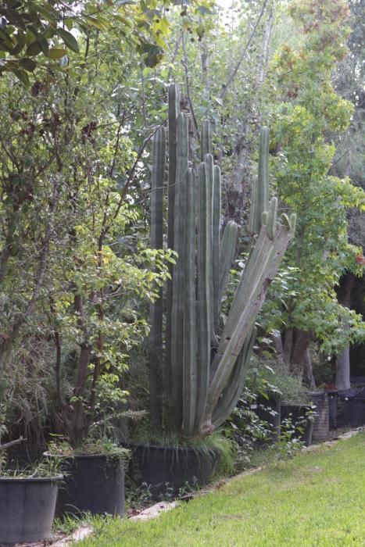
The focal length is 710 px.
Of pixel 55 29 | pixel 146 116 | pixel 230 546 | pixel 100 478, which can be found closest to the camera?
pixel 55 29

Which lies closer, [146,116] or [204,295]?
[204,295]

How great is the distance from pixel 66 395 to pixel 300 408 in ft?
15.4

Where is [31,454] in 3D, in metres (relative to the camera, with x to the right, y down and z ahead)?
(-1.34, 1.60, 6.33)

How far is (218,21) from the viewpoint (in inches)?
413

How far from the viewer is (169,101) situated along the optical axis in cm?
753

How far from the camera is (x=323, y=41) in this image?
11.2 meters

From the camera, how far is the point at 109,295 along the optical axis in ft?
18.2

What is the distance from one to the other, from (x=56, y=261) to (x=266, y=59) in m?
7.00

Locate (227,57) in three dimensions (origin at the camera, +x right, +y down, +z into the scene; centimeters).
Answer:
(62, -303, 1000)

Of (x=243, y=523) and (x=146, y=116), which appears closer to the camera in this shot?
(x=243, y=523)

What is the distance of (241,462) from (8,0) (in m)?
5.86

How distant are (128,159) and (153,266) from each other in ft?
3.17

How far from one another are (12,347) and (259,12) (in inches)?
293

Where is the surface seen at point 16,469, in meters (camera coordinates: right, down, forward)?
(-1.31, 1.55, 5.64)

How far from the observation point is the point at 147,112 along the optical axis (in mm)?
9055

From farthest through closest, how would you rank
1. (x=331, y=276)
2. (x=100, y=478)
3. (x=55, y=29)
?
(x=331, y=276)
(x=100, y=478)
(x=55, y=29)

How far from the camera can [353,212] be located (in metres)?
15.5

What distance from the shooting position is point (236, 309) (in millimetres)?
7309

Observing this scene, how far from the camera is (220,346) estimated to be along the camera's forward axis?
7.32 metres

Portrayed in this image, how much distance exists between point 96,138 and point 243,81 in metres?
5.30

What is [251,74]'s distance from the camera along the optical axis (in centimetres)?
991

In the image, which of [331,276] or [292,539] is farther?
[331,276]
